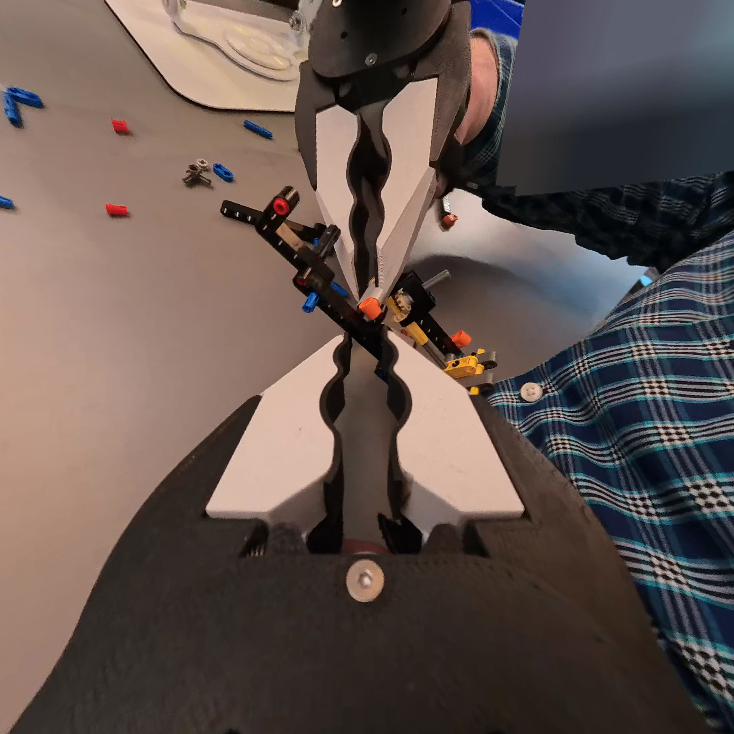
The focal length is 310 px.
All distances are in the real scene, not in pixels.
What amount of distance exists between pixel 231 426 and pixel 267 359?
10.1 cm

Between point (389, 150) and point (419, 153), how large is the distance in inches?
0.61

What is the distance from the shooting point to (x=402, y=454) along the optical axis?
0.075m

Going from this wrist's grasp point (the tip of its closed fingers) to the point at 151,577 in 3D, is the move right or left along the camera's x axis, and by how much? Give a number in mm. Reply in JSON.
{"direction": "left", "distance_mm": 37}

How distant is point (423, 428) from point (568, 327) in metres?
0.313

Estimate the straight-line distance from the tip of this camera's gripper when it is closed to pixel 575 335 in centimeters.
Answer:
27.3

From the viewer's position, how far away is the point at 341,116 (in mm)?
157

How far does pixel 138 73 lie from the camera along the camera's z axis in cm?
24.6

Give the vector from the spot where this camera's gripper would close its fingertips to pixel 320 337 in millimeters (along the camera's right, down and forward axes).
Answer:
(-31, -4, 49)

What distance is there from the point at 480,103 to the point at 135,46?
29.4 cm

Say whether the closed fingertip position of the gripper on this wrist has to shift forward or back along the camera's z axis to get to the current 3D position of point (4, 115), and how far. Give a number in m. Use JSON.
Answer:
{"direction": "forward", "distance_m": 0.033}

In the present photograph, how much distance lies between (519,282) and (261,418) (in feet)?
1.054

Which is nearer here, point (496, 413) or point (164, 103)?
point (496, 413)

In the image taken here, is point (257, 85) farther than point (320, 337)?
Yes

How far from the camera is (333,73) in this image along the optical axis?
156 mm

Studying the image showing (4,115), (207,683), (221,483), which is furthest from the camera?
(4,115)

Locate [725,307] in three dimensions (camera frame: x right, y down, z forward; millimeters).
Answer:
(125, -21, 108)

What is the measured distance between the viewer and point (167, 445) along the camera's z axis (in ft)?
0.466

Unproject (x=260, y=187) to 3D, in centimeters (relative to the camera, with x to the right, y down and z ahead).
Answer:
(-8.3, -14.0, 24.0)

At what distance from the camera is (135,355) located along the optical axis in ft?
0.505

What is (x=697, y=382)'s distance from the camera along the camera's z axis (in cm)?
9.2

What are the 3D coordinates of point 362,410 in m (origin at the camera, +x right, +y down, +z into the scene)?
(-0.003, 0.026, 0.189)

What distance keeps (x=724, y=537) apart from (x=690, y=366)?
48 millimetres

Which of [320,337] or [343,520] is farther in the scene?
[320,337]

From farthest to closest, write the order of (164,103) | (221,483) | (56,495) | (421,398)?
(164,103) > (56,495) > (421,398) > (221,483)

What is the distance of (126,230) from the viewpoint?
18.2 cm

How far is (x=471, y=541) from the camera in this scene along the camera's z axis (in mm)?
60
